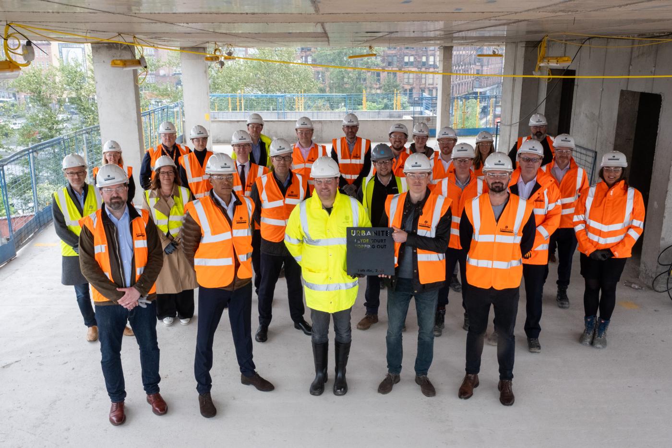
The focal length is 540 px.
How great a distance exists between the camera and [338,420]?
4199 millimetres

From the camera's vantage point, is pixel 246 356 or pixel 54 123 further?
pixel 54 123

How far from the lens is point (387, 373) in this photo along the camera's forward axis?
4688 millimetres

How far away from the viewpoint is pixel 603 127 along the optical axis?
855 centimetres

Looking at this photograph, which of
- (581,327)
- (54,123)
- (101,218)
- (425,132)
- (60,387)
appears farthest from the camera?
(54,123)

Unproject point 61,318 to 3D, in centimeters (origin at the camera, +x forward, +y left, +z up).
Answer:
(602, 306, -105)

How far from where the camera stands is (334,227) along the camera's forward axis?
4.08 m

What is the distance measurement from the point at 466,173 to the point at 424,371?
6.62 ft

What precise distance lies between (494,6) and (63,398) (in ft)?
15.1

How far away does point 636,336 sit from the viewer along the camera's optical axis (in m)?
5.52

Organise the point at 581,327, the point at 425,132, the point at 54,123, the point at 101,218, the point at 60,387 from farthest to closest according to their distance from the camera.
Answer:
the point at 54,123
the point at 425,132
the point at 581,327
the point at 60,387
the point at 101,218

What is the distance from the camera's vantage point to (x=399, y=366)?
4594mm

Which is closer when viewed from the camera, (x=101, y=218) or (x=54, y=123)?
(x=101, y=218)

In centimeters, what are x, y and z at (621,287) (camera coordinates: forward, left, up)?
(679, -358, -79)

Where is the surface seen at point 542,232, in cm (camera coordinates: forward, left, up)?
(496, -189, -7)

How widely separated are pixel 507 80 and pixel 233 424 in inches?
422

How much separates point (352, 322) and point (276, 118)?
65.0 feet

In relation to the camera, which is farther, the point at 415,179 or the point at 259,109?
the point at 259,109

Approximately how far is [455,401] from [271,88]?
136 feet

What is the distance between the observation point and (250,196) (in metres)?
5.62

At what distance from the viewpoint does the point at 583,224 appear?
5.23m

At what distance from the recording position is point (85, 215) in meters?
5.07

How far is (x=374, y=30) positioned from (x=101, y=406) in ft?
18.9
